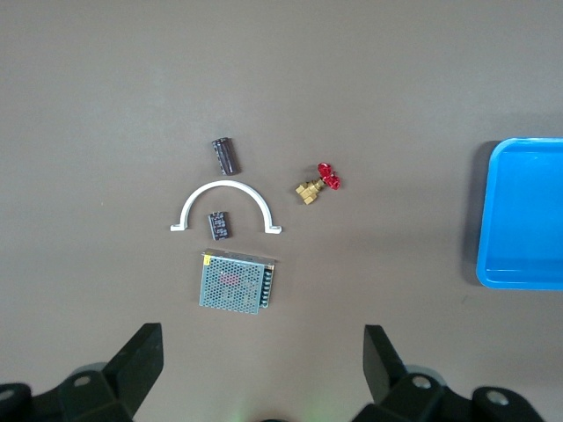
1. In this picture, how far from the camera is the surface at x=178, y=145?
60.9 centimetres.
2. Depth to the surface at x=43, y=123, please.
60.9 centimetres.
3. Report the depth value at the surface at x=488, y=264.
62.2 centimetres.
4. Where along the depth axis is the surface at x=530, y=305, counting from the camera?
63.8 centimetres.
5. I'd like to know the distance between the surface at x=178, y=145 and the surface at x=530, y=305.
71.9 centimetres.
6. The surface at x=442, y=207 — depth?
61.0 centimetres.
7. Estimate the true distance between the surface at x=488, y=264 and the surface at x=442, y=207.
13.9 centimetres.
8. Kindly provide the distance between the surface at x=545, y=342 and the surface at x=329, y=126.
58.6 centimetres.
